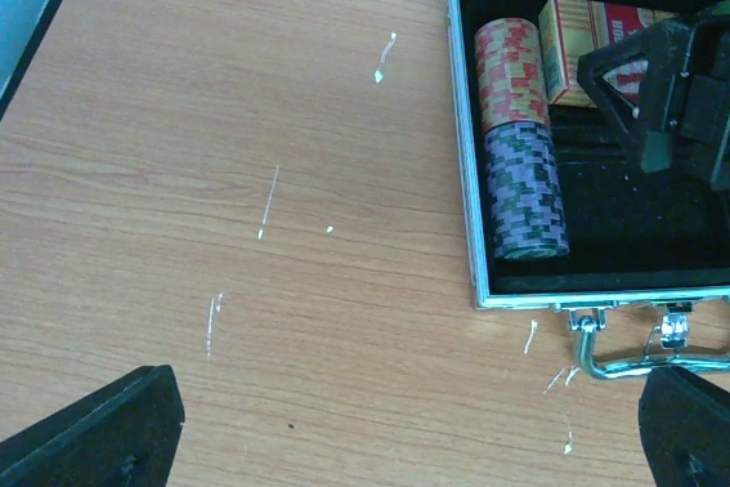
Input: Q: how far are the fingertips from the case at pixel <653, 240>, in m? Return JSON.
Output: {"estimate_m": 0.247}
